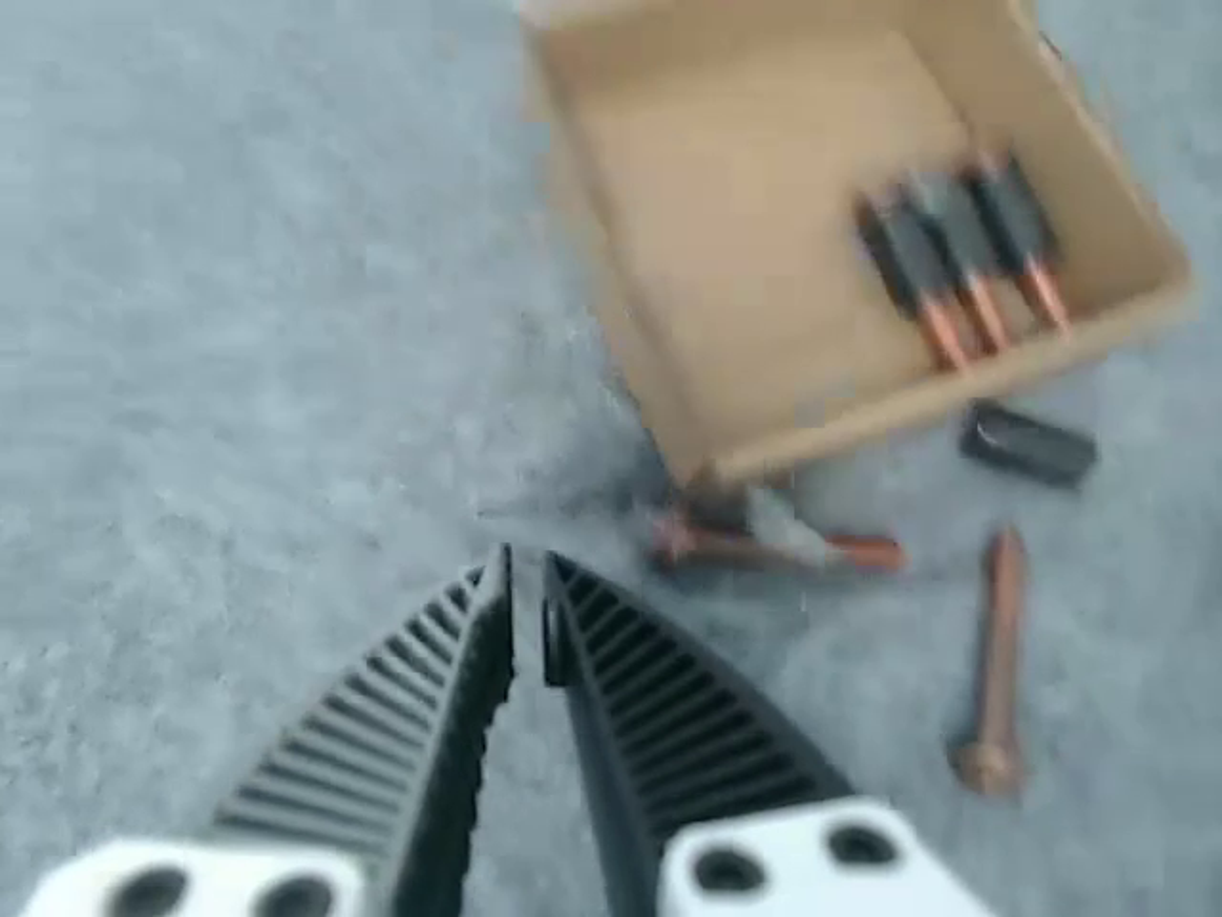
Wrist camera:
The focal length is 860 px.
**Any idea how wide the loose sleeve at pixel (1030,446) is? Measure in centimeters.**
About 1.8 centimetres across.

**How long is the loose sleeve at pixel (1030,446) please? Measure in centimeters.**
3.8 centimetres.

